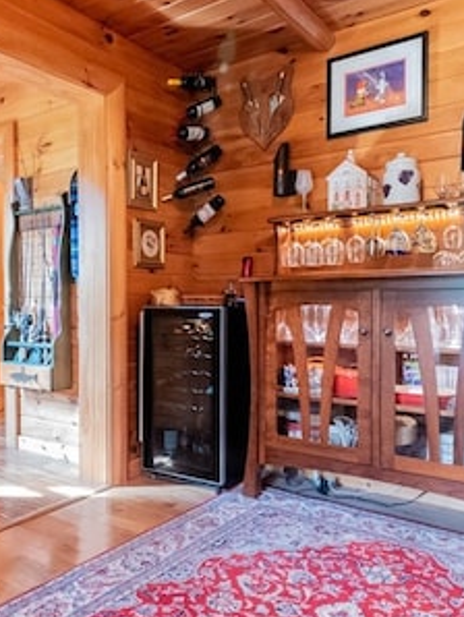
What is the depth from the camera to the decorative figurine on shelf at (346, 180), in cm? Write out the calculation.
Edges: (349, 150), (349, 210)
Real span across the line of sight ≈ 32.5 cm
Apparent span = 210 - 150 = 60 px
Focal length ≈ 550 px
Depth = focal length × real span / apparent span = 550 × 32.5 / 60 = 297.9 cm
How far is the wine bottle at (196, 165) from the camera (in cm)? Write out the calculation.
Edges: (175, 180), (221, 148)
Real span across the line of sight ≈ 35.3 cm
Apparent span = √((221 - 175)² + (180 - 148)²) = 56 px
Depth = focal length × real span / apparent span = 550 × 35.3 / 56 = 346.7 cm
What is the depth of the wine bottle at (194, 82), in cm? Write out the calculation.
Edges: (165, 83), (217, 83)
Real span across the line of sight ≈ 32.2 cm
Apparent span = 217 - 165 = 52 px
Depth = focal length × real span / apparent span = 550 × 32.2 / 52 = 340.6 cm
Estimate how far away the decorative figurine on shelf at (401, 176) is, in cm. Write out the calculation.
Edges: (401, 153), (401, 205)
Real span across the line of sight ≈ 26.5 cm
Apparent span = 205 - 153 = 52 px
Depth = focal length × real span / apparent span = 550 × 26.5 / 52 = 280.3 cm
